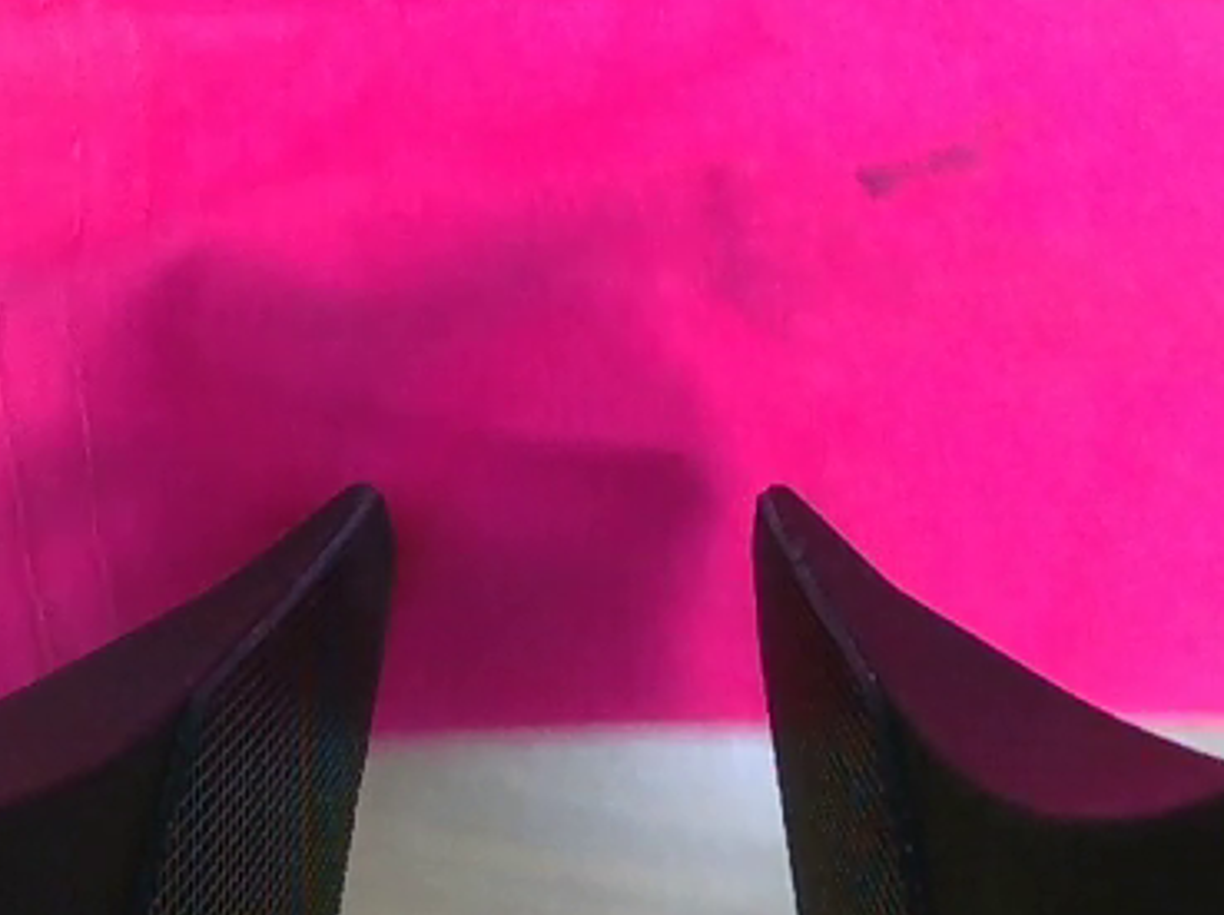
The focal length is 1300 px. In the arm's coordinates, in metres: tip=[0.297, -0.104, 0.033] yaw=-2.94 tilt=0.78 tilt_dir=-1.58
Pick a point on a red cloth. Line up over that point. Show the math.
Red cloth: pixel (996, 44)
Going straight down, the gripper lands at: (548, 497)
Error right in the image ~ 0.058 m
Error up in the image ~ 0.056 m
Image right, in the arm's axes = (cos(yaw), sin(yaw)) = (cos(-2.94), sin(-2.94)) = (-0.980, -0.200)
Image up, in the arm's axes = (-sin(yaw), cos(yaw)) = (0.200, -0.980)
Move = error right * image right + error up * image up = 0.058 * (-0.980, -0.200) + 0.056 * (0.200, -0.980) = (-0.046, -0.066) m
New position = tip + move = (0.297, -0.104) + (-0.046, -0.066) = (0.251, -0.170) m
Length of the move = sqrt((-0.046)**2 + (-0.066)**2) = 0.080 m
Lined up before moving (within 0.02 m)? 0.080 >= 0.02, so no
